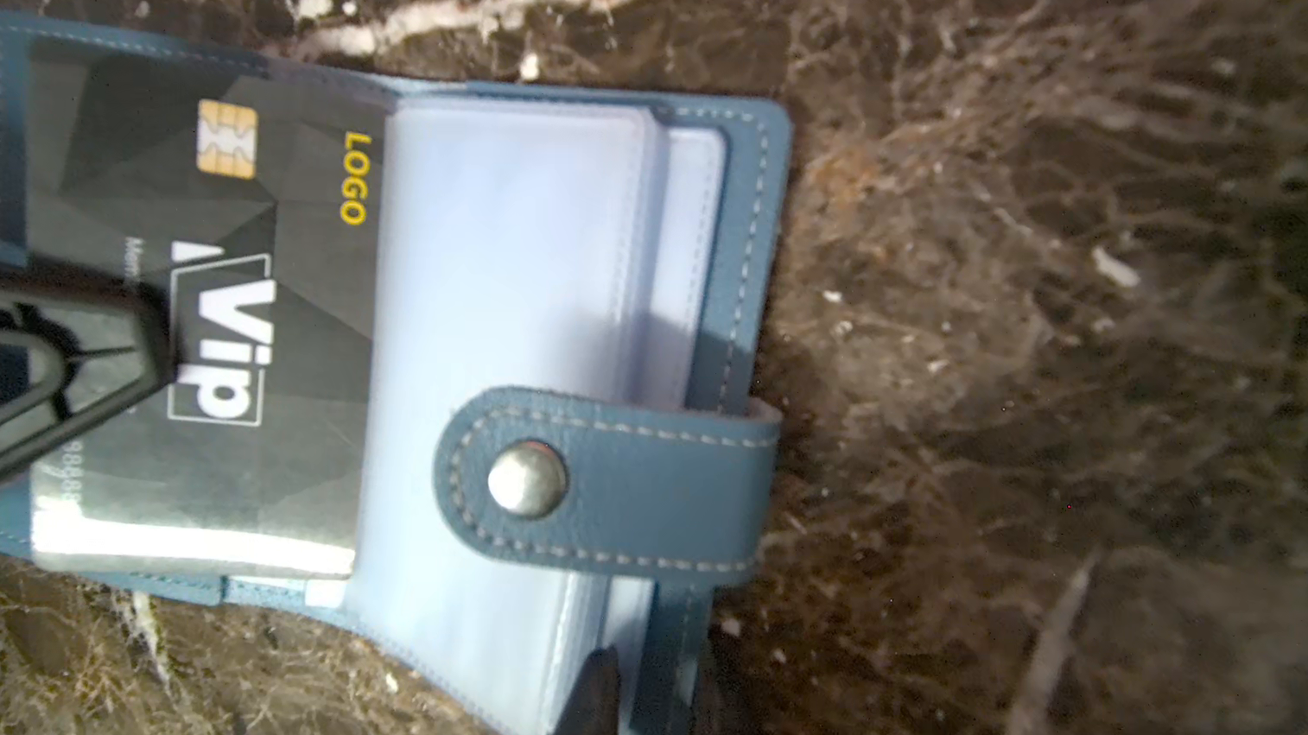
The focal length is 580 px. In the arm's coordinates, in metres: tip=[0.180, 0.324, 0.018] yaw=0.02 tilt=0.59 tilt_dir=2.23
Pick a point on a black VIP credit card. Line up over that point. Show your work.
Black VIP credit card: at (200, 174)
Where the gripper would land: (647, 679)
Error right in the image ≈ -0.073 m
Error up in the image ≈ 0.079 m
Image right, in the arm's axes = (cos(yaw), sin(yaw)) = (cos(0.02), sin(0.02)) = (1.000, 0.020)
Image up, in the arm's axes = (-sin(yaw), cos(yaw)) = (-0.020, 1.000)
Move = error right · image right + error up · image up = -0.073 · (1.000, 0.020) + 0.079 · (-0.020, 1.000) = (-0.075, 0.078) m
Target = tip + move = (0.180, 0.324) + (-0.075, 0.078) = (0.105, 0.402) m
Length of the move = √((-0.075)² + 0.078²) = 0.108 m
Already lined up (within 0.02 m)? 0.108 ≥ 0.02, so no
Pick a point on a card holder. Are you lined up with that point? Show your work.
Card holder: at (667, 445)
Where the gripper would land: (647, 679)
Error right in the image ≈ 0.010 m
Error up in the image ≈ 0.039 m
Image right, in the arm's axes = (cos(yaw), sin(yaw)) = (cos(0.02), sin(0.02)) = (1.000, 0.020)
Image up, in the arm's axes = (-sin(yaw), cos(yaw)) = (-0.020, 1.000)
Move = error right · image right + error up · image up = 0.010 · (1.000, 0.020) + 0.039 · (-0.020, 1.000) = (0.009, 0.039) m
Target = tip + move = (0.180, 0.324) + (0.009, 0.039) = (0.189, 0.363) m
Length of the move = √(0.009² + 0.039²) = 0.040 m
Lined up (within 0.02 m)? 0.040 ≥ 0.02, so no
